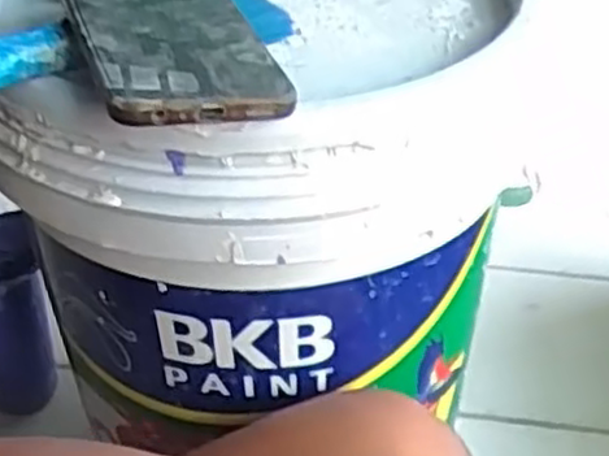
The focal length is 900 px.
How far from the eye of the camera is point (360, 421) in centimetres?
42.9

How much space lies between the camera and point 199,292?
1.389 ft

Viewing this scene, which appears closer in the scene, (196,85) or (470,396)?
(196,85)

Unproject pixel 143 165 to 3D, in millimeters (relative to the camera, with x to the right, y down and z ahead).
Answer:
(-67, -26, 378)

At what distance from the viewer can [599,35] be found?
164.4 cm

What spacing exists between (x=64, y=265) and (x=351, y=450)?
0.174m

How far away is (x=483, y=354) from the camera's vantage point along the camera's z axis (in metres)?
0.760

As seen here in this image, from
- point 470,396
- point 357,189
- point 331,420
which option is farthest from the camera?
point 470,396

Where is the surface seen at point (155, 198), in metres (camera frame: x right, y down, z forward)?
(-0.063, -0.012, 0.383)

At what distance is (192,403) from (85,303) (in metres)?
0.078

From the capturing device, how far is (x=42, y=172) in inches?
15.80

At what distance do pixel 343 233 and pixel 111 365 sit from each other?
0.178m

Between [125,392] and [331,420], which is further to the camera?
[125,392]

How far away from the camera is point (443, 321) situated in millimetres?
491

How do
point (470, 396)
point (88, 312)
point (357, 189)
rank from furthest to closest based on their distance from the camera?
point (470, 396), point (88, 312), point (357, 189)

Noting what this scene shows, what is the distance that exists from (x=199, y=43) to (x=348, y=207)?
0.302 ft

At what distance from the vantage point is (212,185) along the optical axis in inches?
14.79

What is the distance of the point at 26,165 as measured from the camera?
40.6 centimetres

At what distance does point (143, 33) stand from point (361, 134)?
0.325 feet

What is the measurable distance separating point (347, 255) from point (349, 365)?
3.27 inches

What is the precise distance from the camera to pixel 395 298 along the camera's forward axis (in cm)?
44.8

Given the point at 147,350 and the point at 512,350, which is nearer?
the point at 147,350

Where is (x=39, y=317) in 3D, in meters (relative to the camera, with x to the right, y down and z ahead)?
(-0.197, 0.067, 0.669)
